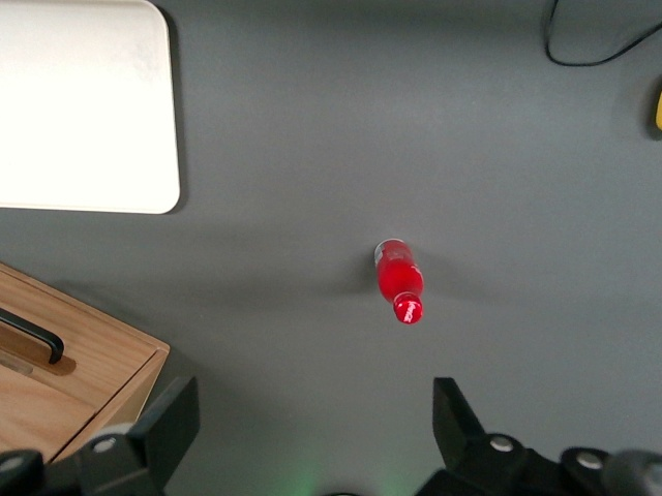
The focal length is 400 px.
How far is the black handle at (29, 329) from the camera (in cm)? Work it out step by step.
Actual span ≈ 8.7 cm
Opposite edges: (7, 310), (61, 356)
Span in pixels = √((61 - 7)² + (356 - 310)²) = 71 px
Depth = focal length · actual span / span in pixels = 400 · 8.7 / 71 = 49.0 cm
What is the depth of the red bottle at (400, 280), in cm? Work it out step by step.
Actual span ≈ 5.1 cm
Opposite edges: (379, 291), (420, 272)
Span in pixels = √((420 - 379)² + (291 - 272)²) = 45 px
Depth = focal length · actual span / span in pixels = 400 · 5.1 / 45 = 45.3 cm
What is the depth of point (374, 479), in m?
0.695
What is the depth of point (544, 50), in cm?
49.4
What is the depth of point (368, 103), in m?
0.519
